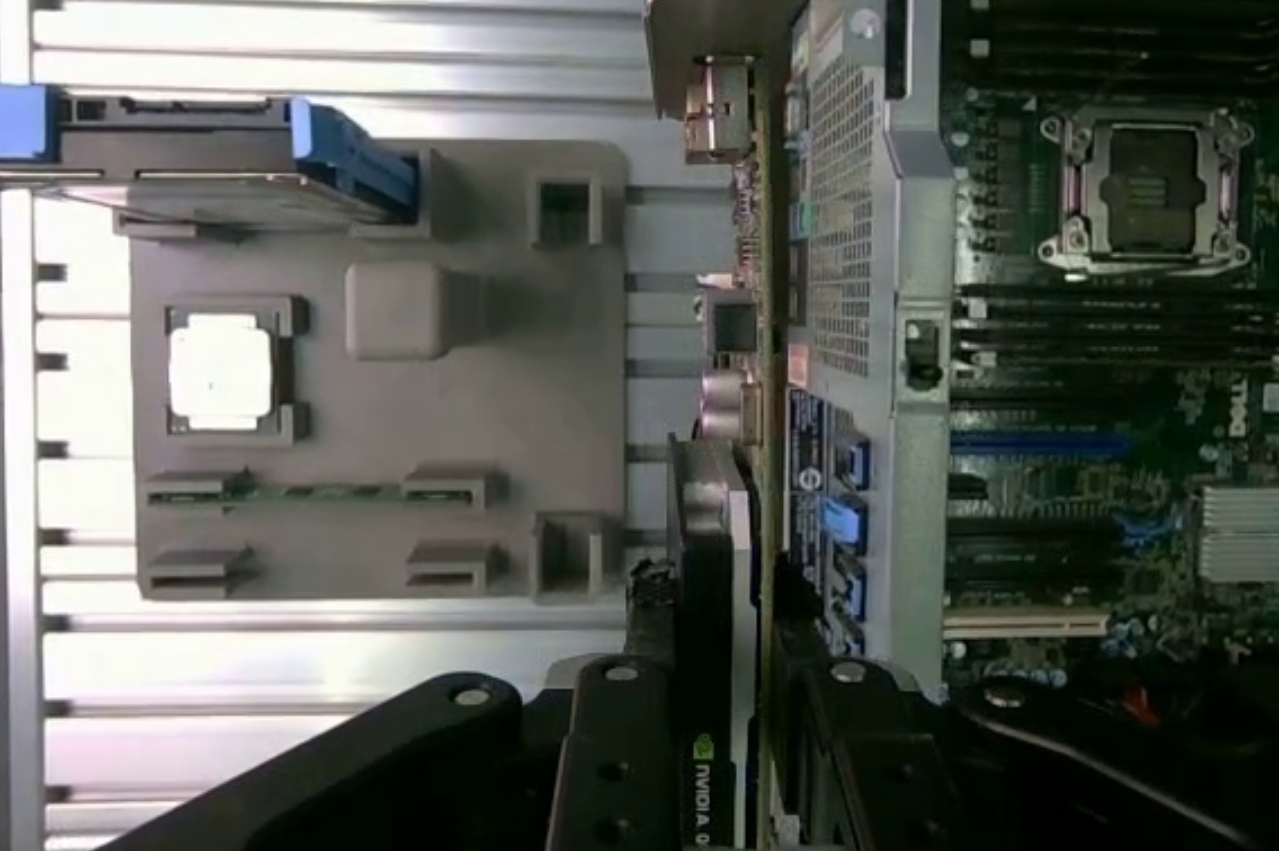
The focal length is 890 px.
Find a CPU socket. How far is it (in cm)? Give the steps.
Location: (1154, 172)
Edges: (1144, 272), (1147, 110)
Apparent size = sqrt((1147 - 1144)**2 + (272 - 110)**2) = 162 px
Real size ~ 7.4 cm
Distance = focal length * real size / apparent size = 890 * 7.4 / 162 = 40.7 cm
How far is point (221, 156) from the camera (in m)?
0.248
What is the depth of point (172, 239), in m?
0.380
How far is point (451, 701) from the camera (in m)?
0.098
